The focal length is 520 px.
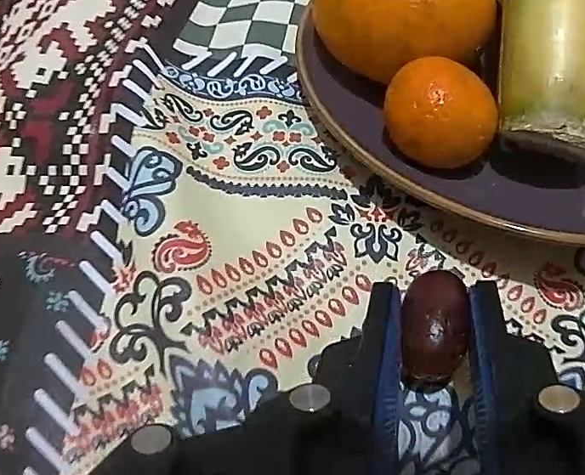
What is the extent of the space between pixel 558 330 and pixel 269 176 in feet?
0.316

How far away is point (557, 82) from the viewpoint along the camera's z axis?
124mm

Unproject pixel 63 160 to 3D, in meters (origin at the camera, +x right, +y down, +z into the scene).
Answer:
(-0.077, -0.022, 0.160)

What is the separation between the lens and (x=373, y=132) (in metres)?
0.150

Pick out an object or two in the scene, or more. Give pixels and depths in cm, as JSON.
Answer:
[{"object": "dark date", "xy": [435, 329], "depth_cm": 12.1}]

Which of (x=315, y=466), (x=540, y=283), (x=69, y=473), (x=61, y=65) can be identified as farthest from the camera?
(x=61, y=65)

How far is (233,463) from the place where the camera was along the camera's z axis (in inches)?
2.91

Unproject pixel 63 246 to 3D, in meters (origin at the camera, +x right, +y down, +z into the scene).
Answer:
(-0.069, 0.005, 0.146)

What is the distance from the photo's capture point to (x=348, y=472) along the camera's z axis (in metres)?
0.074

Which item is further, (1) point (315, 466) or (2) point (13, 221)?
(2) point (13, 221)

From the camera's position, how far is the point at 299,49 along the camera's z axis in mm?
172

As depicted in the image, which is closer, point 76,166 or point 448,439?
point 448,439

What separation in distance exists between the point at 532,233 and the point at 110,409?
0.375 ft

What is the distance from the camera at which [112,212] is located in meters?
0.149

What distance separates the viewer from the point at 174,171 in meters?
0.152

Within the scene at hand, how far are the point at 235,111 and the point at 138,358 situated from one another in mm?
87

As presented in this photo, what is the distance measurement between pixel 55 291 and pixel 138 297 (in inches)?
1.01

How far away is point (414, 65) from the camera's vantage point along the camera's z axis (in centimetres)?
13.8
